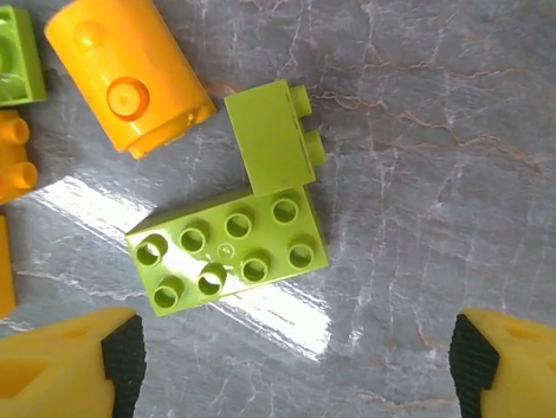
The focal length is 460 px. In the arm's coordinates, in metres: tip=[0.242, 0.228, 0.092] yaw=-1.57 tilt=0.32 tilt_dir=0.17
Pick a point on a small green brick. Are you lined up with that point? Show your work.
Small green brick: at (270, 139)
Going straight down, the gripper lands at: (307, 237)
Gap right in the picture ≈ -0.010 m
Gap up in the picture ≈ 0.034 m
Picture right, in the arm's axes = (cos(yaw), sin(yaw)) = (cos(-1.57), sin(-1.57)) = (0.001, -1.000)
Picture up, in the arm's axes = (-sin(yaw), cos(yaw)) = (1.000, 0.001)
Move = gap right × picture right + gap up × picture up = -0.010 × (0.001, -1.000) + 0.034 × (1.000, 0.001) = (0.034, 0.010) m
Goal = tip + move = (0.242, 0.228) + (0.034, 0.010) = (0.276, 0.238) m
Distance to move = √(0.034² + 0.010²) = 0.035 m
Lined up (within 0.02 m)? 0.035 ≥ 0.02, so no
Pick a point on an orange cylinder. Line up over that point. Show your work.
Orange cylinder: at (128, 68)
Going straight down, the gripper lands at: (307, 237)
Gap right in the picture ≈ -0.053 m
Gap up in the picture ≈ 0.055 m
Picture right, in the arm's axes = (cos(yaw), sin(yaw)) = (cos(-1.57), sin(-1.57)) = (0.001, -1.000)
Picture up, in the arm's axes = (-sin(yaw), cos(yaw)) = (1.000, 0.001)
Move = gap right × picture right + gap up × picture up = -0.053 × (0.001, -1.000) + 0.055 × (1.000, 0.001) = (0.055, 0.053) m
Goal = tip + move = (0.242, 0.228) + (0.055, 0.053) = (0.297, 0.281) m
Distance to move = √(0.055² + 0.053²) = 0.076 m
Lined up before the move (within 0.02 m)? 0.076 ≥ 0.02, so no
